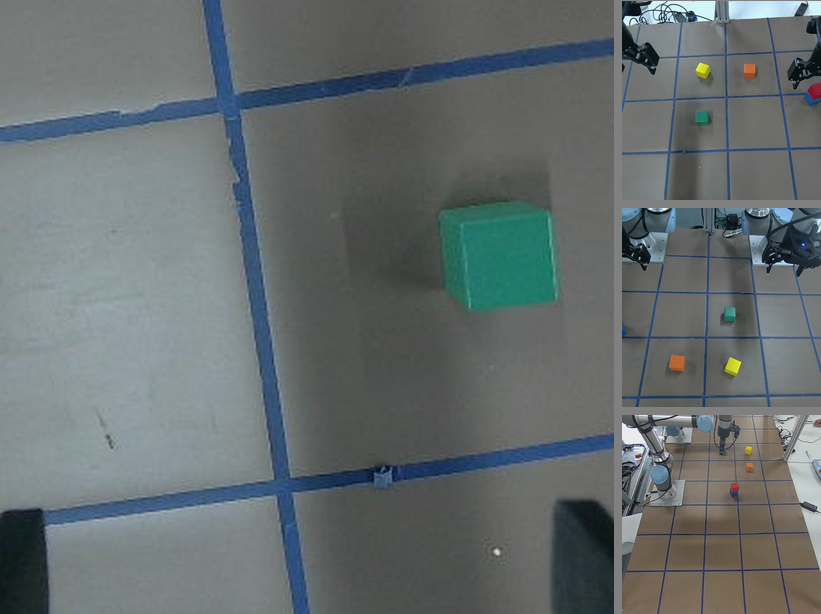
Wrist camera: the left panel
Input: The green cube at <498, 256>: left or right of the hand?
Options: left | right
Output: right
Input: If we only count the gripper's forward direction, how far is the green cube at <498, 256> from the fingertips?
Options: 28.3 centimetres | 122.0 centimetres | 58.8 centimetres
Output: 28.3 centimetres
